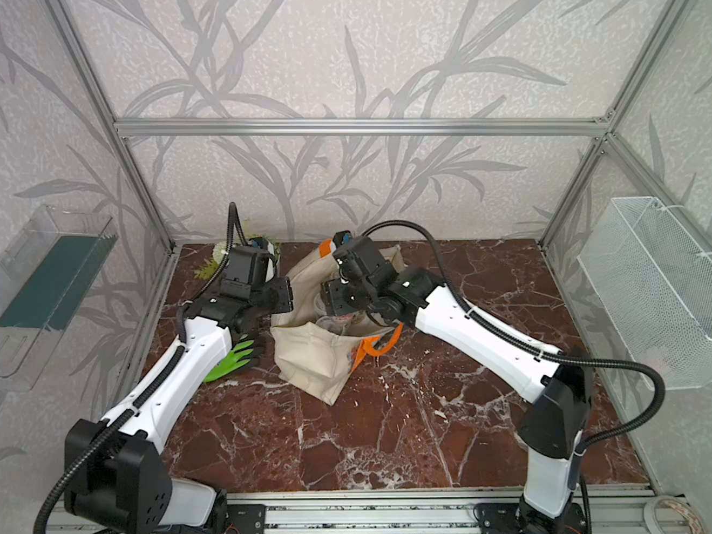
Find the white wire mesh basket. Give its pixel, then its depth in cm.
(692, 335), 62.2 cm
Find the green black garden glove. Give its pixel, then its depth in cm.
(234, 360), 96.1 cm
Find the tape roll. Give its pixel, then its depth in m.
(650, 520), 0.748 m
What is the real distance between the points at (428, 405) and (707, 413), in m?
0.509
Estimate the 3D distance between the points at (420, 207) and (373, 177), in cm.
18.3
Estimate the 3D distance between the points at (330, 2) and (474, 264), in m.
0.768
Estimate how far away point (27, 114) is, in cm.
72.8
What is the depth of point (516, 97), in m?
0.938
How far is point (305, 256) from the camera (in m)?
0.870
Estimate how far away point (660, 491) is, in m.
0.834
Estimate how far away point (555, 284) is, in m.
1.144
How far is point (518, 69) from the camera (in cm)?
88.3
